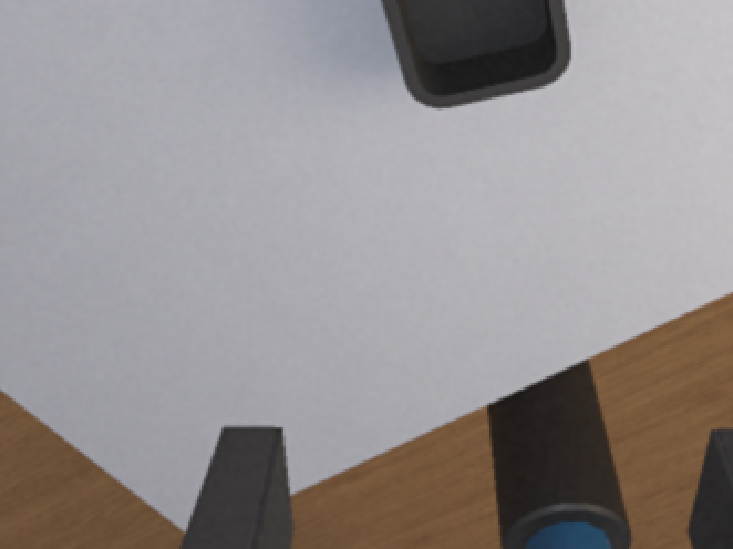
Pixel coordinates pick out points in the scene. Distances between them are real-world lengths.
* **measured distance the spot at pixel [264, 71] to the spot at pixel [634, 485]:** 60.4 inches
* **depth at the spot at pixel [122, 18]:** 16.2 inches
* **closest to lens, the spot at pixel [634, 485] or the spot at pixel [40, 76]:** the spot at pixel [40, 76]
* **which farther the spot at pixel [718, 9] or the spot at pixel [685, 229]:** the spot at pixel [685, 229]
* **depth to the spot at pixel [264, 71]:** 16.8 inches
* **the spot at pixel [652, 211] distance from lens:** 18.4 inches
